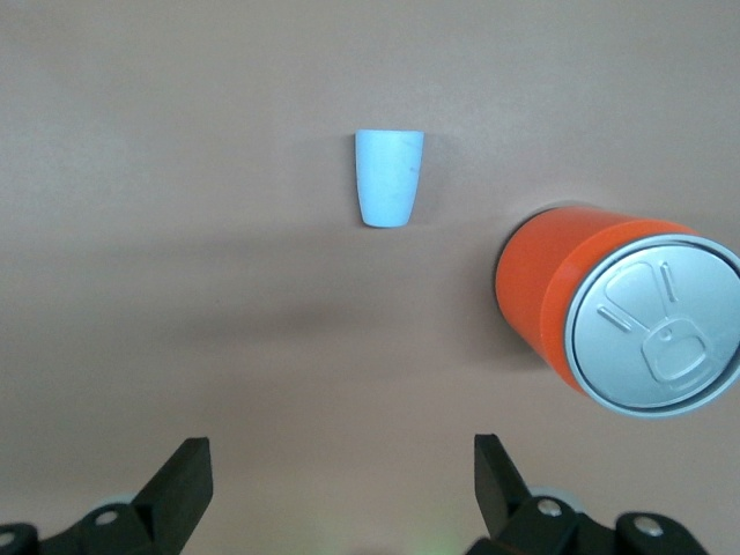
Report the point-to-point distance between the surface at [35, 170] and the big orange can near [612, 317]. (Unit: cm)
66.6 cm
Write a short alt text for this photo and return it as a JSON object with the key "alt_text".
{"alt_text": "A small light blue cup-shaped object and an orange can on a grey surface, with two black gripper fingers at the bottom edge."}
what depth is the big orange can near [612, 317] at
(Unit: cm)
37.3 cm
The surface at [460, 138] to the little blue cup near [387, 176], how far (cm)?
11.9 cm
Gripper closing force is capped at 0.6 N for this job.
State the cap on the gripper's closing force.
0.6 N
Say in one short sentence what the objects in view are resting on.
They are both resting on a plain grey surface.
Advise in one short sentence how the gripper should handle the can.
Close the jaws gently around its sides so that the thin wall isn't dented.
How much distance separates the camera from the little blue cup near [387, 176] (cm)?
48.2 cm
